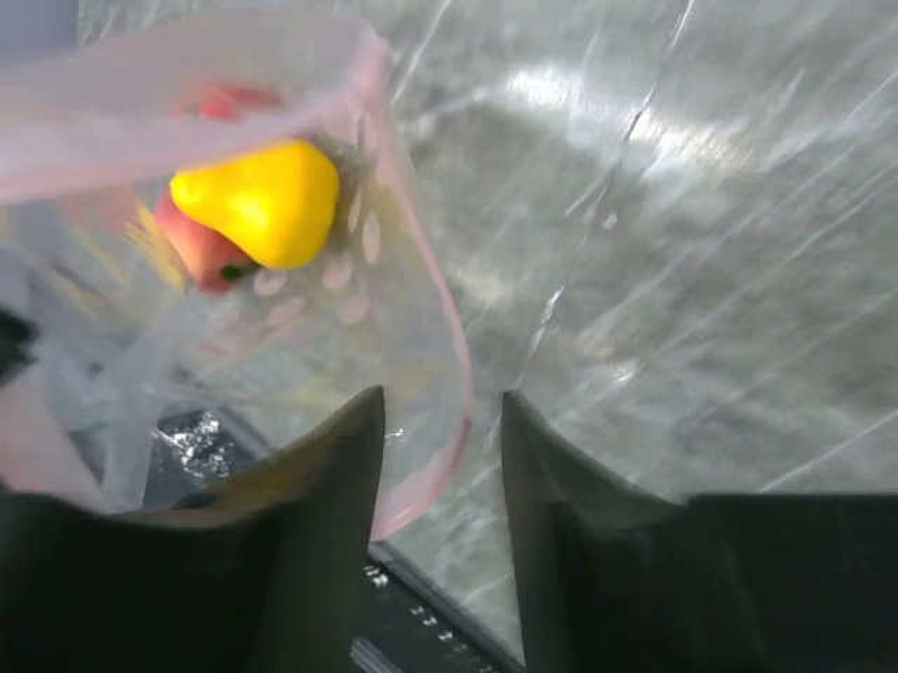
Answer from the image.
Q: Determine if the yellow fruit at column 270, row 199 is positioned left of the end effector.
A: Yes
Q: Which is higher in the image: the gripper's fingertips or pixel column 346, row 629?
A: The gripper's fingertips
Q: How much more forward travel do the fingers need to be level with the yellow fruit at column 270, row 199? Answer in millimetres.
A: 167
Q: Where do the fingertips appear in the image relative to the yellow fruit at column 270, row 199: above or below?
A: Below
